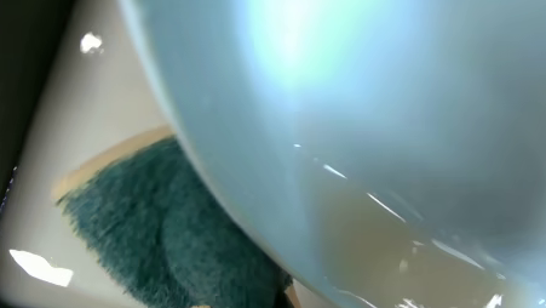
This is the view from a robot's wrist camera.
Operator: Guess how far the spot at (x=231, y=287) is from the lens. A rough figure will do. Don't use digits.
Robot: three inches
Operator: Give the depth of the spot at (x=42, y=86) relative to the camera. A rough figure will do. Don't use digits.
Robot: six inches
Operator: What is the true 3D distance from the spot at (x=44, y=184) to the spot at (x=124, y=1)? A rough figure will do. Don't use digits.
Robot: three inches
Operator: What depth does the camera see the spot at (x=111, y=78) at? A rough figure will do. Don't use digits.
Robot: six inches
